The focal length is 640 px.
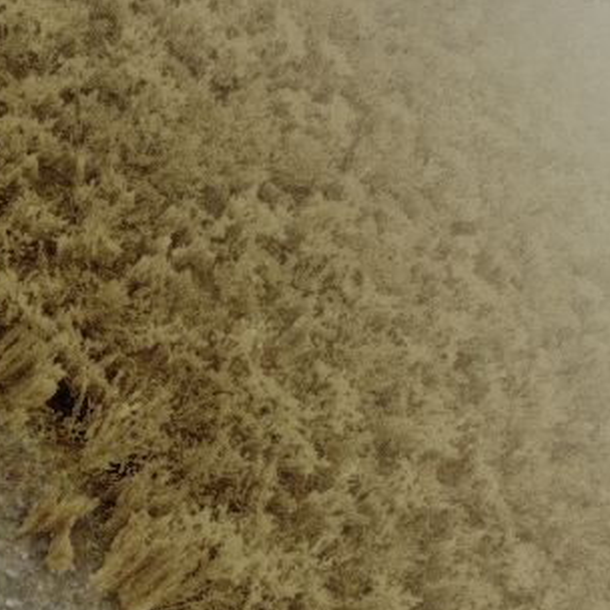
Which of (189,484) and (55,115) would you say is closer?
(189,484)

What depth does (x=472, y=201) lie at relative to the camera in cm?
794

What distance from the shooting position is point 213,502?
4.62 meters

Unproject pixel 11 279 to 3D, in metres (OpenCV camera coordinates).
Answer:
(-1.81, -0.17, 4.18)

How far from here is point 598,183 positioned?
37.8ft

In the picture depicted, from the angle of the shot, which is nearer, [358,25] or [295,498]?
[295,498]

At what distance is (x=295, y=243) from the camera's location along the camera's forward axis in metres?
6.40

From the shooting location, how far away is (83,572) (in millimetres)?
3722

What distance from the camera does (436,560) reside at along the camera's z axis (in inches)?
217

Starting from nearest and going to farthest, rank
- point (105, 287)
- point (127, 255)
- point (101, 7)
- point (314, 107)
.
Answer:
point (105, 287) → point (127, 255) → point (101, 7) → point (314, 107)

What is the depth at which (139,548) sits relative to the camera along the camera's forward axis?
3.76 metres

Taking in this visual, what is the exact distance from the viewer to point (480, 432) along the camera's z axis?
21.0ft

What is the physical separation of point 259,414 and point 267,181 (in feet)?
7.78

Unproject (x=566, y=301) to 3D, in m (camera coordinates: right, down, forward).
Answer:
(3.89, -0.06, 9.18)

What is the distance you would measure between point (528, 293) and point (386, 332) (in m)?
2.52

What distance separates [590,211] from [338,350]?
663 cm

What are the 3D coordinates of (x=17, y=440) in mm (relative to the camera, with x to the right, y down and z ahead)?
(-1687, 794, 4015)

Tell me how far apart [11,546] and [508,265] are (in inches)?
254

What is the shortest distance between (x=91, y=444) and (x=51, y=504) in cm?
76

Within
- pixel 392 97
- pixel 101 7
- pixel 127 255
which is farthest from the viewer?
pixel 392 97

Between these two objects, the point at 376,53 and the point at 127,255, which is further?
the point at 376,53

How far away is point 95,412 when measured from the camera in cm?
442

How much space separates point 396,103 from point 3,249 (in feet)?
17.5
